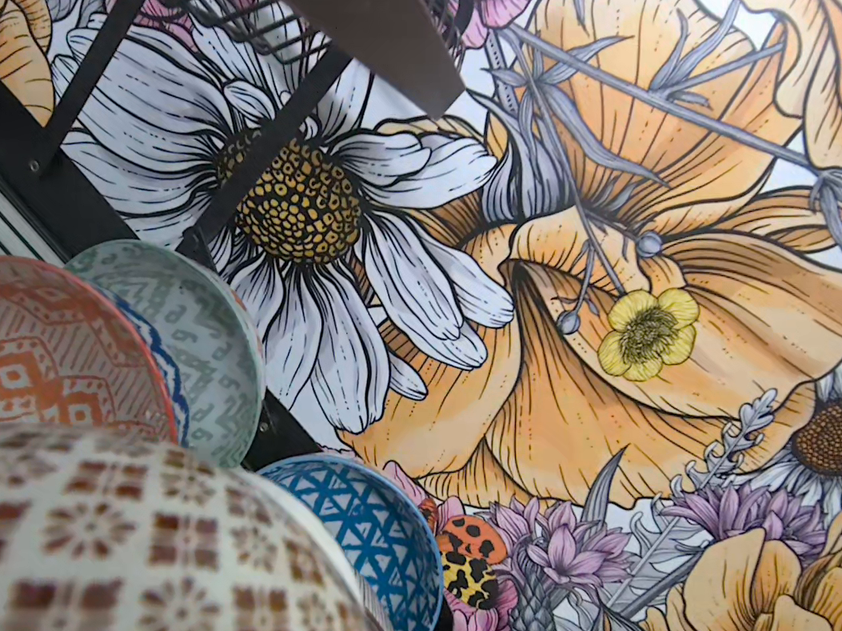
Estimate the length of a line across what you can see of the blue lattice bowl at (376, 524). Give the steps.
Actual span ~ 9.5 cm
Edge pixels: (310, 455), (437, 613)
Apparent span = sqrt((437 - 310)**2 + (613 - 455)**2) = 203 px
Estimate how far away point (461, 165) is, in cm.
33.8
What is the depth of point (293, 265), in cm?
38.2
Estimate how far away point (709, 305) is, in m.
0.341
